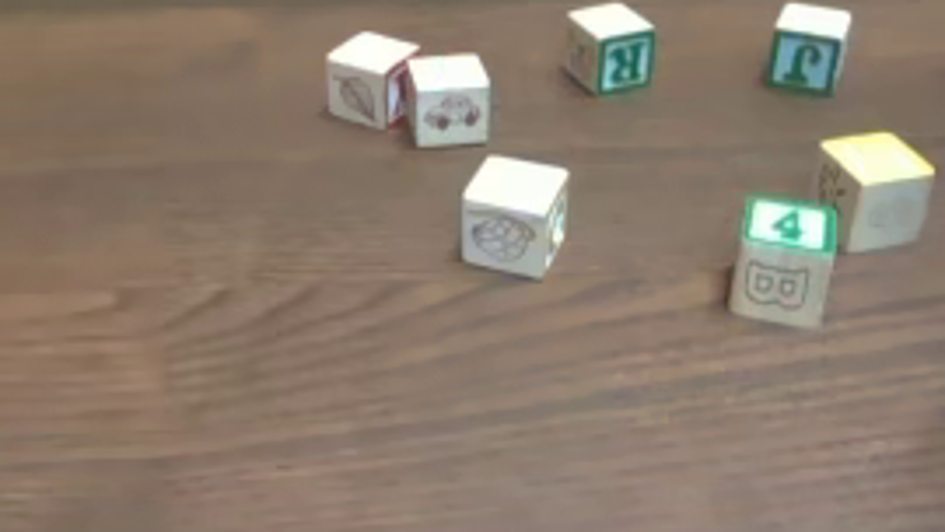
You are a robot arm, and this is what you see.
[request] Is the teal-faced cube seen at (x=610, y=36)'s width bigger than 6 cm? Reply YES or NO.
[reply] NO
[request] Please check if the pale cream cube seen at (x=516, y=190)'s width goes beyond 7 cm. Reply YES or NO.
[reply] NO
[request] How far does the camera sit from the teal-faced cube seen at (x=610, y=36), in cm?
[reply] roughly 50.5 cm
